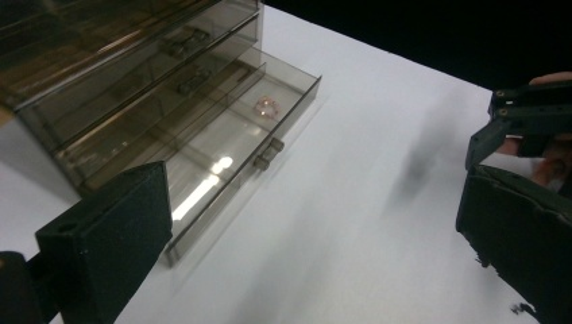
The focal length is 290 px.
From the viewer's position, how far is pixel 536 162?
0.306 meters

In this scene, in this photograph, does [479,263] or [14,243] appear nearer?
[14,243]

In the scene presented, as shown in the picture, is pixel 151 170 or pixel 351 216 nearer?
pixel 151 170

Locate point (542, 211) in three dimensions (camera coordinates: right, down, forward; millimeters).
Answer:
(55, 10, 62)

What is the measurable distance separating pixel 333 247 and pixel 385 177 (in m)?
0.091

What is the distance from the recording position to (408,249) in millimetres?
232

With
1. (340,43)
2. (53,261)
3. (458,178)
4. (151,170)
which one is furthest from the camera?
(340,43)

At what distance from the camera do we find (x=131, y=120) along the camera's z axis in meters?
0.202

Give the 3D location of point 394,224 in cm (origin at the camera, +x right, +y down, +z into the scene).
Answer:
(9.1, 5.2, 24.4)

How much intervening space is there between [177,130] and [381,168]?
7.61 inches

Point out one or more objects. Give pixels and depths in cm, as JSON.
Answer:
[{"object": "bottom drawer", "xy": [236, 145], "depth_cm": 27.4}]

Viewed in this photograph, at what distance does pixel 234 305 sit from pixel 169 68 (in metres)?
0.172

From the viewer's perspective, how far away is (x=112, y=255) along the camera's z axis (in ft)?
0.206

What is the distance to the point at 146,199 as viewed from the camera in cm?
7.5

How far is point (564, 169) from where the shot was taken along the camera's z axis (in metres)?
0.244

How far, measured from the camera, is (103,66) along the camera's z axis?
16.6cm

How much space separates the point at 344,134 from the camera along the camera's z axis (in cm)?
30.2

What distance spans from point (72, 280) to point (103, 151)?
0.157 meters
